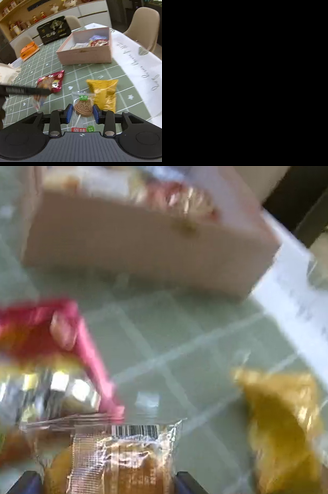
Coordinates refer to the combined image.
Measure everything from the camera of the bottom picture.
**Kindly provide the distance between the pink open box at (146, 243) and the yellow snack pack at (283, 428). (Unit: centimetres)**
That's roughly 15.9 centimetres.

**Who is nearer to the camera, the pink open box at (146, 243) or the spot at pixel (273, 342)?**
The pink open box at (146, 243) is in front.

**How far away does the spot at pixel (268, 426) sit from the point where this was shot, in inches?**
9.9 inches or so.

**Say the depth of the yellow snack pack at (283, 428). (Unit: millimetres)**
246 millimetres or so.

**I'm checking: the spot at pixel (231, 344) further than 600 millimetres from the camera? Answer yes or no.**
no

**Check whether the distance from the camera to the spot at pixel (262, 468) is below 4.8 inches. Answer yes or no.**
no

